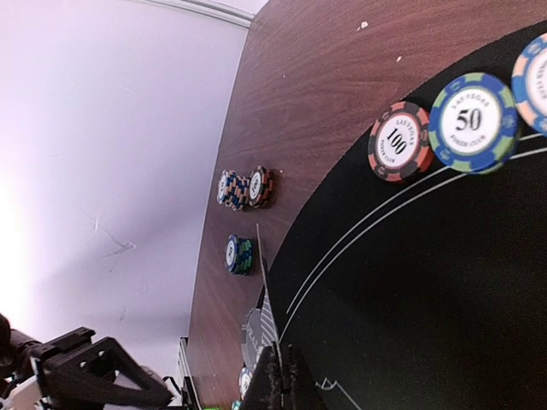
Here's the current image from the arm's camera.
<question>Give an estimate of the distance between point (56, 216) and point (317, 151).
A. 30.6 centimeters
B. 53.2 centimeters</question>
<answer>B</answer>
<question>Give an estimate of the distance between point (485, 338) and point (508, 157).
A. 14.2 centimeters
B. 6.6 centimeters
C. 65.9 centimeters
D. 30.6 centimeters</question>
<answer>B</answer>
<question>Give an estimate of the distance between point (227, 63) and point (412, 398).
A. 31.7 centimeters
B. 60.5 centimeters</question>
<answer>B</answer>
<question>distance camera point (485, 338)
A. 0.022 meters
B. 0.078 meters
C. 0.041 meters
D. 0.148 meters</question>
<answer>B</answer>
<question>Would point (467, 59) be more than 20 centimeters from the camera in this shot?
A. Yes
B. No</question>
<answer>B</answer>
